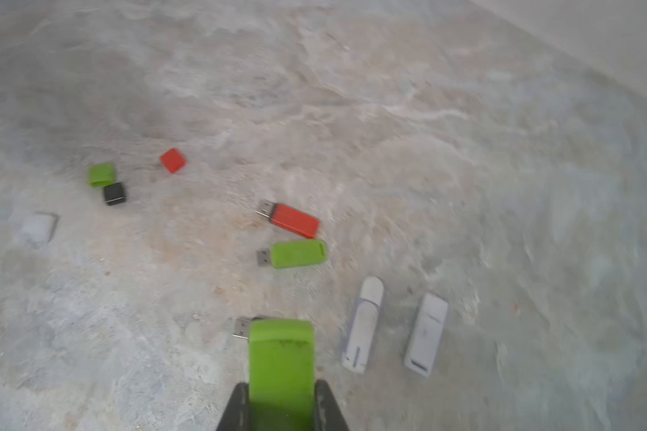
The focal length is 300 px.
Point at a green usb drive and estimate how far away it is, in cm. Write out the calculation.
Position in the image: (297, 253)
Edges: (257, 258), (325, 250)
Apparent span = sqrt((325 - 257)^2 + (258 - 250)^2) = 68 px
Actual span: about 5.7 cm
Distance from the camera = focal length * actual span / apparent span = 300 * 5.7 / 68 = 25.1 cm
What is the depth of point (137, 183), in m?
0.269
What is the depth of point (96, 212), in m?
0.257
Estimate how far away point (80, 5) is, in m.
0.343
